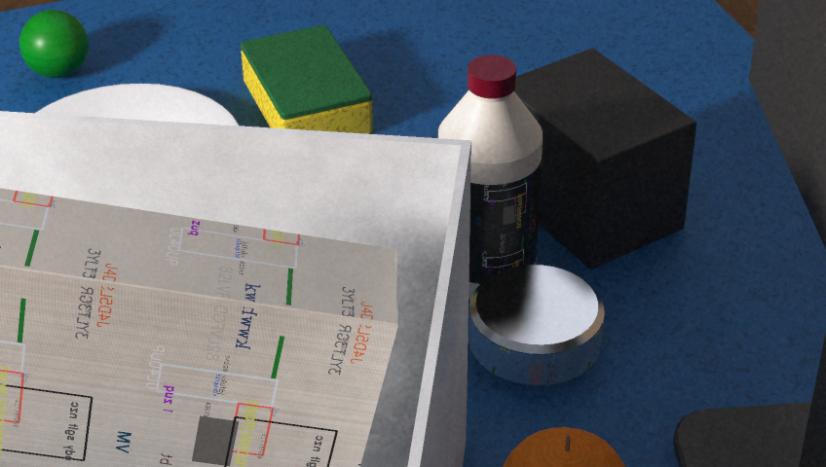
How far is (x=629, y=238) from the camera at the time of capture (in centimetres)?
111.2

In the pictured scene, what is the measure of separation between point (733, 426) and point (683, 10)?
504 mm

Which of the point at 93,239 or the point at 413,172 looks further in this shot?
the point at 413,172

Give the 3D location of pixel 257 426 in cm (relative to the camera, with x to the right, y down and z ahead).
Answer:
(-7.5, 9.4, 79.0)

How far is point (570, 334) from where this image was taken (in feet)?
3.296

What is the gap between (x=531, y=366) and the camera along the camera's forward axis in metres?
1.003

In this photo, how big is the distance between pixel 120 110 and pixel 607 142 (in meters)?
0.395

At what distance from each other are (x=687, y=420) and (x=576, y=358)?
0.256 ft

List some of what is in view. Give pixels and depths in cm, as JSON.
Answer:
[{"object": "can", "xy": [536, 325], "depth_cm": 101.1}, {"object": "bottle", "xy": [499, 168], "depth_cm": 101.5}]

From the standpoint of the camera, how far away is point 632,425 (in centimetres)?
99.2

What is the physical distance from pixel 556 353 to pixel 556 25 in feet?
1.435

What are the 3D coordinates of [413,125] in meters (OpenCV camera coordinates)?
(0.000, -0.083, 1.245)

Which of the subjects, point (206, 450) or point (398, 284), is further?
point (398, 284)

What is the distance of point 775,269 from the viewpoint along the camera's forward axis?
1107mm

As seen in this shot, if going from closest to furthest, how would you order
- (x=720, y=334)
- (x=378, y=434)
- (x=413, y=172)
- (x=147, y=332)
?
(x=147, y=332) → (x=413, y=172) → (x=378, y=434) → (x=720, y=334)

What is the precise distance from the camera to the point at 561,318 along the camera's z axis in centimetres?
101.6

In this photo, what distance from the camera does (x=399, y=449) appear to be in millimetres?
973

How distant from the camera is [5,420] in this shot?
785 mm
